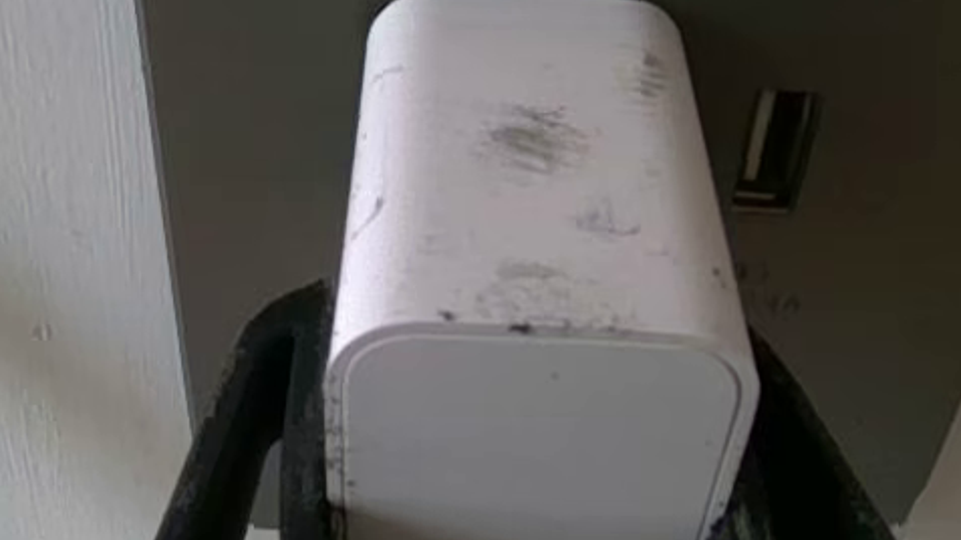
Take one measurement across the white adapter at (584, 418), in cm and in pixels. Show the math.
Real size ≈ 3.1 cm
Endpoints: (325, 418), (752, 418)
Size in the image = 752 − 325 = 427 px
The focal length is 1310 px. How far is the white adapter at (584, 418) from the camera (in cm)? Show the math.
Depth = focal length × real size ÷ size in the image = 1310 × 3.1 ÷ 427 = 9.5 cm
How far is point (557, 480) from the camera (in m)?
0.099
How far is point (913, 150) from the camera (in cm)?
13.5
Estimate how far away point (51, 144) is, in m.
0.161
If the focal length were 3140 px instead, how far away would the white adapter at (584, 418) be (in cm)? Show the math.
Depth = focal length × real size ÷ size in the image = 3140 × 3.1 ÷ 427 = 22.8 cm
